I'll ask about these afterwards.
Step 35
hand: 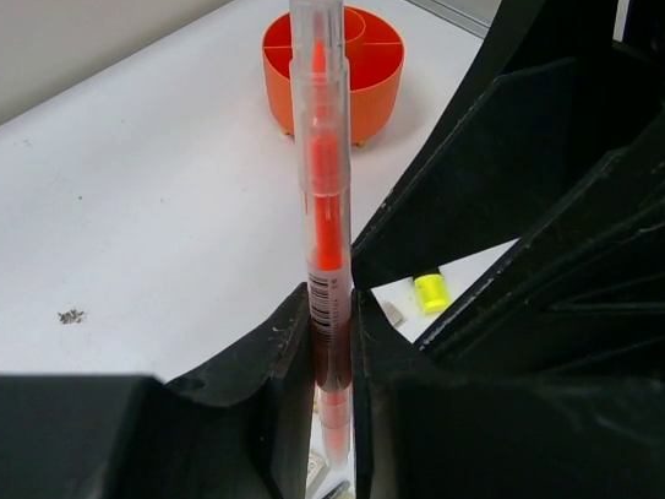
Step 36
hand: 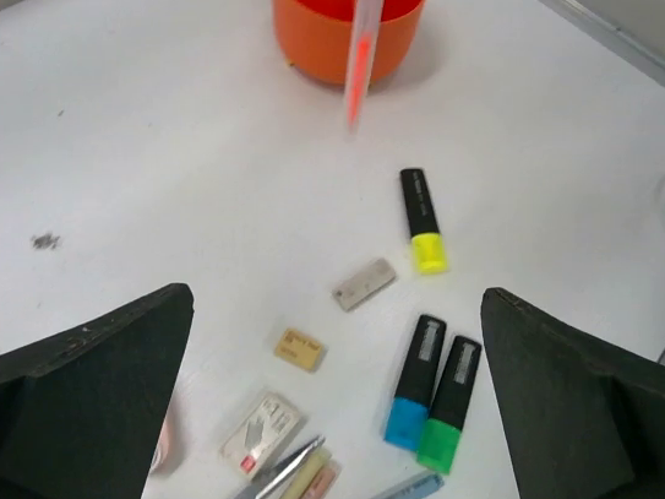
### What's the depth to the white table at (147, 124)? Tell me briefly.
Somewhere near 0.46 m.

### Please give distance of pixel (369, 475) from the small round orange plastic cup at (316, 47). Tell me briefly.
I get 0.38 m.

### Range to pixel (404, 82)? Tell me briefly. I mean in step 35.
0.61 m or so.

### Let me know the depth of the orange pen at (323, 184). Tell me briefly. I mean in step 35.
0.08 m or so.

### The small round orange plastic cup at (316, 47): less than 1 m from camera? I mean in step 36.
Yes.

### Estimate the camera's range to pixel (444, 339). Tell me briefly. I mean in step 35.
It's about 0.09 m away.

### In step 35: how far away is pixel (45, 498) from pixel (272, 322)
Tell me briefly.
approx 0.08 m

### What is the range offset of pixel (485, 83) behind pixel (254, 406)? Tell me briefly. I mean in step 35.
Pixel (485, 83) is farther by 0.05 m.

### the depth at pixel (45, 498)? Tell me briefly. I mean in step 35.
It's about 0.03 m away.

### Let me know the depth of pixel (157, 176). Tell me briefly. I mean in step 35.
0.51 m.

